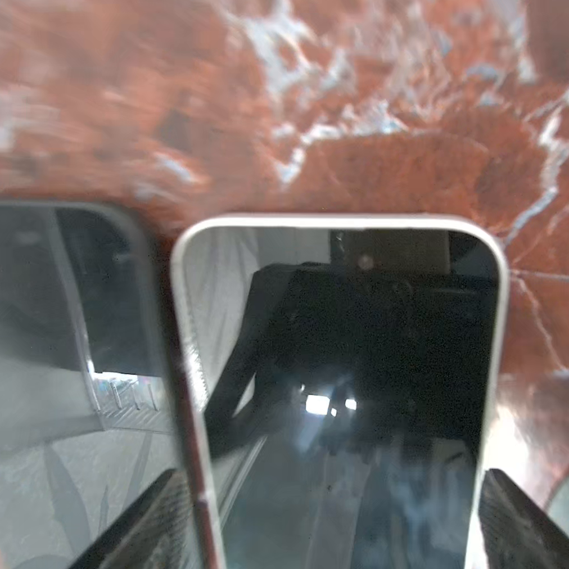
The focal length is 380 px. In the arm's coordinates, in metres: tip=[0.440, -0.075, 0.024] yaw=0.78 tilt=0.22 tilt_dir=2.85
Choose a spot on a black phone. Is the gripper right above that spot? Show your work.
Black phone: pixel (30, 350)
Where the gripper would land: (335, 475)
Error right in the image ≈ -0.077 m
Error up in the image ≈ 0.031 m
Image right, in the arm's axes = (cos(yaw), sin(yaw)) = (cos(0.78), sin(0.78)) = (0.711, 0.703)
Image up, in the arm's axes = (-sin(yaw), cos(yaw)) = (-0.703, 0.711)
Move = error right × image right + error up × image up = -0.077 × (0.711, 0.703) + 0.031 × (-0.703, 0.711) = (-0.077, -0.032) m
Goal = tip + move = (0.440, -0.075) + (-0.077, -0.032) = (0.363, -0.107) m
Distance to move = √((-0.077)² + (-0.032)²) = 0.083 m
Lined up (within 0.02 m)? 0.083 ≥ 0.02, so no
